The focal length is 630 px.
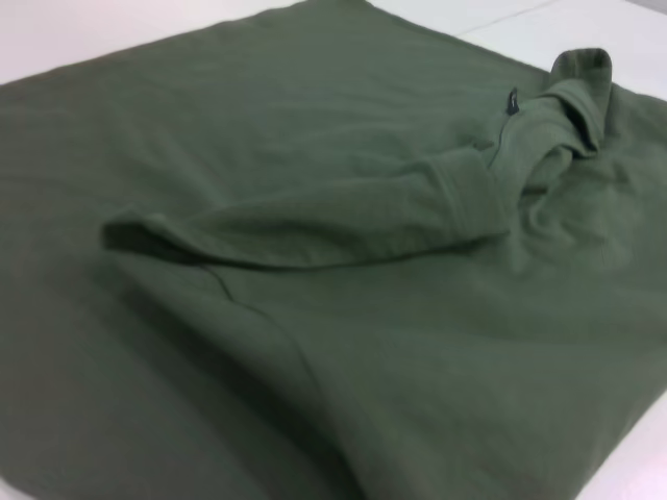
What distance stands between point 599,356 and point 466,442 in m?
0.091

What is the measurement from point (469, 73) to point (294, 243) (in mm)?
270

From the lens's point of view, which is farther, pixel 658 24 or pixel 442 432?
pixel 658 24

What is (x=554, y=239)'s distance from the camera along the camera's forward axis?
14.43 inches

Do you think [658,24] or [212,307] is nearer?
[212,307]

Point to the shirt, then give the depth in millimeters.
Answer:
(313, 314), 298 millimeters

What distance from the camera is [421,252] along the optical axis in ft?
1.121

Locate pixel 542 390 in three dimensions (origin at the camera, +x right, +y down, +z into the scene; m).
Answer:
(0.094, 0.059, 0.280)

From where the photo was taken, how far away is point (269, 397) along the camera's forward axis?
0.838 ft

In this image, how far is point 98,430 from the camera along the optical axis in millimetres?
237

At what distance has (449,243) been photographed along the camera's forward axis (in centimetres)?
34.7

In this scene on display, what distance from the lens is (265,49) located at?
523 millimetres

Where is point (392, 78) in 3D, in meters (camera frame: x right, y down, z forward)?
(0.052, -0.141, 0.508)

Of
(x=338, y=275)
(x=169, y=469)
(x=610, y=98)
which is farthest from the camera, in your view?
(x=610, y=98)

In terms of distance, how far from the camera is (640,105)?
0.503m

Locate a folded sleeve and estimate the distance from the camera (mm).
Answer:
[313,235], 340 mm

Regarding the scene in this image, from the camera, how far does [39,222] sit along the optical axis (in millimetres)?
326

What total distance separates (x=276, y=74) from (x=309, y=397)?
1.003 feet

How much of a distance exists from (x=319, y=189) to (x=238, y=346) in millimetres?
133
